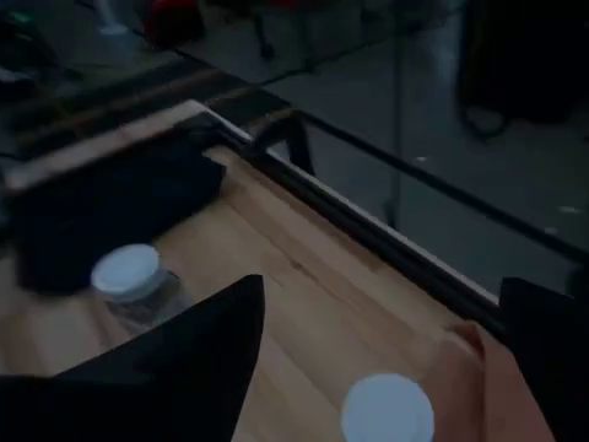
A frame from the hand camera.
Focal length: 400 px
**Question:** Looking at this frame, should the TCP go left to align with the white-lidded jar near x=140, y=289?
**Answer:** Yes.

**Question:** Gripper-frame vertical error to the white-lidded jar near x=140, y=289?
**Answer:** 8.1 centimetres down.

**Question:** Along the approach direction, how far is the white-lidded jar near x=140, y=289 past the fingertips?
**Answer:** 14.1 centimetres.

